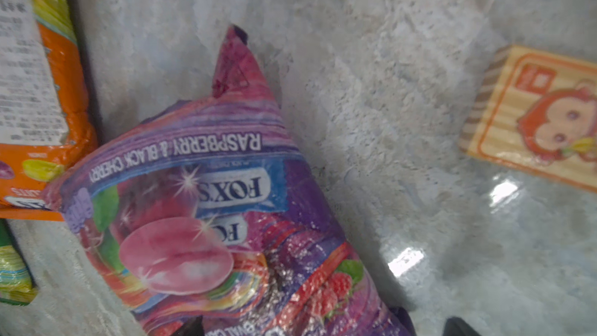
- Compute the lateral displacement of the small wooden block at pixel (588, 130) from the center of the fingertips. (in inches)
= right by 2.8
